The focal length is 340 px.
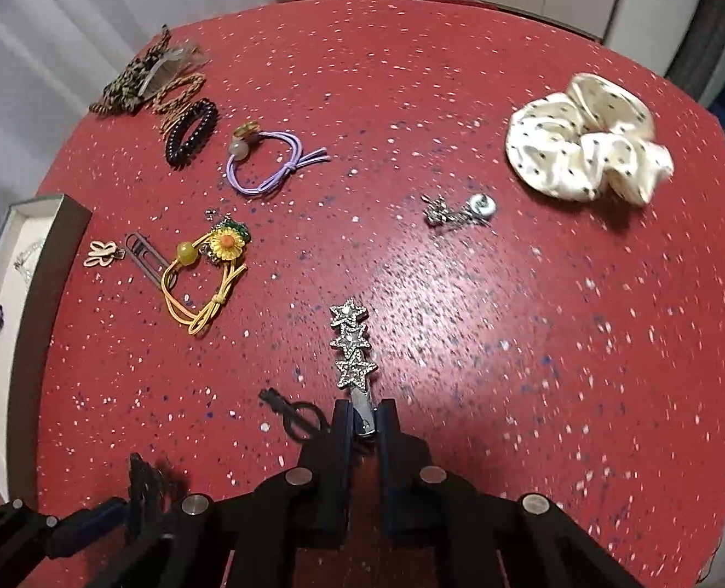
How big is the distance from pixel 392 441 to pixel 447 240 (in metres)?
0.10

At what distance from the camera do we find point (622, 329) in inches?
5.10

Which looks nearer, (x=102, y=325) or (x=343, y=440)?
(x=343, y=440)

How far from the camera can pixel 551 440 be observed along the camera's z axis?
12.1 centimetres

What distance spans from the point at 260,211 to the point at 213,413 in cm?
11.0

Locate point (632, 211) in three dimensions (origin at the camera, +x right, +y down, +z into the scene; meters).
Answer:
(0.156, -0.053, 0.146)

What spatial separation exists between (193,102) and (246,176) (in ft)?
0.43

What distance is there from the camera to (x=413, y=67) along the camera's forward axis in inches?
7.91

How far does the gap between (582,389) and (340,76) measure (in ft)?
0.81

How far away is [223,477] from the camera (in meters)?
0.14

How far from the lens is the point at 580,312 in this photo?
5.35 inches

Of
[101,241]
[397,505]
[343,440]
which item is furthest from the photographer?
[101,241]

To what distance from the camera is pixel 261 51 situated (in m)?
0.24

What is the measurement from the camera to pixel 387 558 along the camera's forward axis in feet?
0.38

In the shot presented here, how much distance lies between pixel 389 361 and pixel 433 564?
97 mm

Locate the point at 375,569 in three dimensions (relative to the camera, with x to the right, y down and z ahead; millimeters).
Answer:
(6, 123, 115)

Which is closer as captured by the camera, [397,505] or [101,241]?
[397,505]

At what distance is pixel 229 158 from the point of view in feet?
0.60

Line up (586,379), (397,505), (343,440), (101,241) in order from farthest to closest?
1. (101,241)
2. (586,379)
3. (343,440)
4. (397,505)

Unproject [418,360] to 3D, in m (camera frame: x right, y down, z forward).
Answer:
(0.024, 0.028, 0.142)

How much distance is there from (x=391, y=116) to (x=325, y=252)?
0.10 metres

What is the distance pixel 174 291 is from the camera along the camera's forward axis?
0.17 meters

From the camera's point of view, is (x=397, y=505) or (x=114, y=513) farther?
(x=114, y=513)
